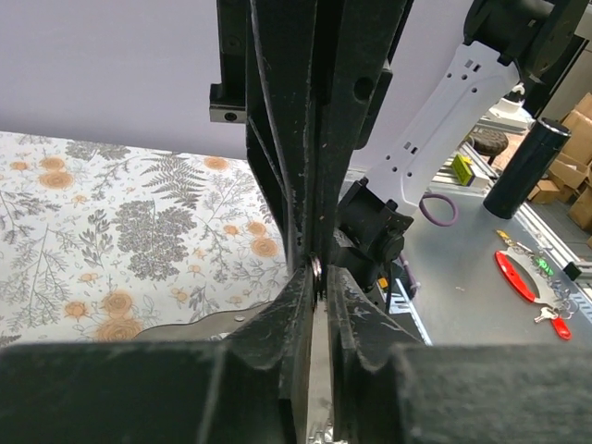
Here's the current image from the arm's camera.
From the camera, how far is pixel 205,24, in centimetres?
Roughly 61.4 centimeters from the viewpoint.

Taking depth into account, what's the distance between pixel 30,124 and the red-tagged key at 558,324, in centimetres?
Roughly 89.4 centimeters in a straight line.

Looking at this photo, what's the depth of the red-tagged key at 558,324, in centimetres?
59.0 centimeters, roughly.

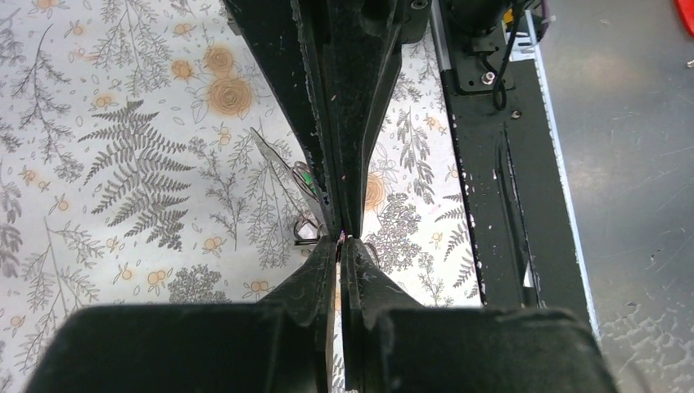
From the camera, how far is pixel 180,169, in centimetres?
Roughly 34.9 centimeters from the viewpoint.

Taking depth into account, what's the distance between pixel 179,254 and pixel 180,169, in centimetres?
Roughly 8.3 centimeters in a straight line.

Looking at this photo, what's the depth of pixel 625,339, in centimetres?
39.4 centimeters, roughly.

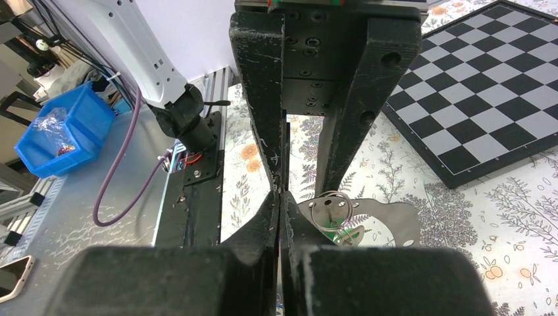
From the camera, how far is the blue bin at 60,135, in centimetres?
Roughly 71.7 centimeters from the viewpoint.

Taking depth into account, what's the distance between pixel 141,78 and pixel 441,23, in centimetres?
Roughly 59.0 centimeters in a straight line.

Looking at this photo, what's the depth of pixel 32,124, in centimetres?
71.2 centimeters, roughly.

